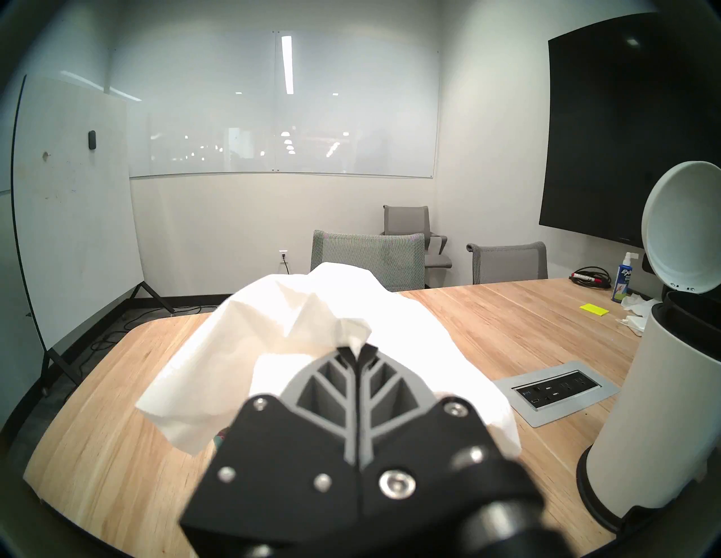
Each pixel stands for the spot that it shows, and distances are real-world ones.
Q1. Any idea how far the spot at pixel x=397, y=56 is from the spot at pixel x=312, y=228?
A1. 5.6 feet

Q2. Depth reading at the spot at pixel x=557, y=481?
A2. 0.9 feet

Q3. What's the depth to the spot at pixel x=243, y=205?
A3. 7.4 feet

